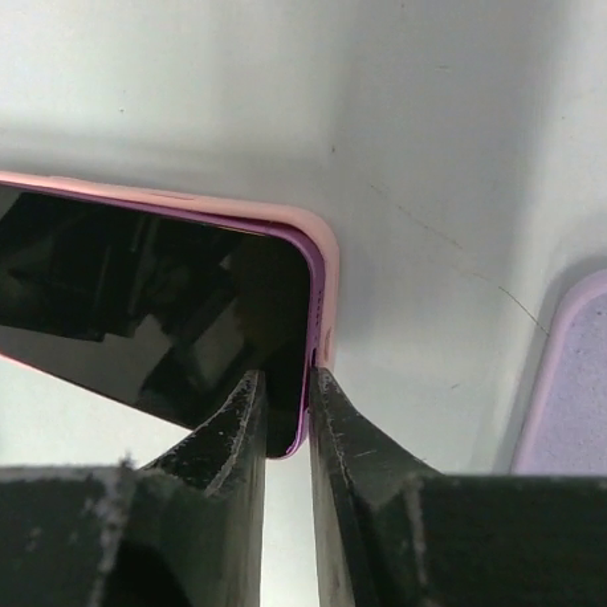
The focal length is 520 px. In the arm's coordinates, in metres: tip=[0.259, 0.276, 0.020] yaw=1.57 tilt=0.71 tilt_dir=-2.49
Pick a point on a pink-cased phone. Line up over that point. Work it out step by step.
Pink-cased phone: at (296, 225)
Where the gripper would land: (288, 380)
Error right in the picture ~ 0.000 m
Error up in the picture ~ 0.044 m
Picture right, in the arm's axes = (cos(yaw), sin(yaw)) = (cos(1.57), sin(1.57)) = (0.001, 1.000)
Picture up, in the arm's axes = (-sin(yaw), cos(yaw)) = (-1.000, 0.001)
Move = error right * picture right + error up * picture up = 0.000 * (0.001, 1.000) + 0.044 * (-1.000, 0.001) = (-0.044, 0.000) m
Goal = tip + move = (0.259, 0.276) + (-0.044, 0.000) = (0.215, 0.276) m
Distance to move = sqrt((-0.044)**2 + 0.000**2) = 0.044 m
Lined up before moving (within 0.02 m)? 0.044 >= 0.02, so no
